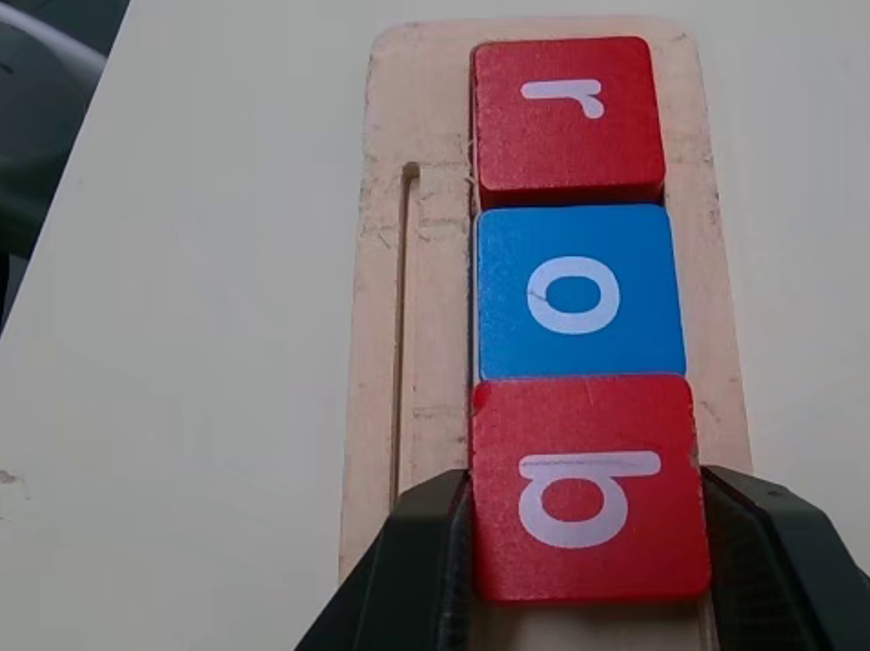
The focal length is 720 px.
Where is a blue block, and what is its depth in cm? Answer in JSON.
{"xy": [576, 280], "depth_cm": 10.7}
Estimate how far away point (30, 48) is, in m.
0.30
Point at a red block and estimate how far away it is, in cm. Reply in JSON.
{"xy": [566, 133], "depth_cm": 11.5}
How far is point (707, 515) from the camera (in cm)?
9.4
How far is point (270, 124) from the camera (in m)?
0.15
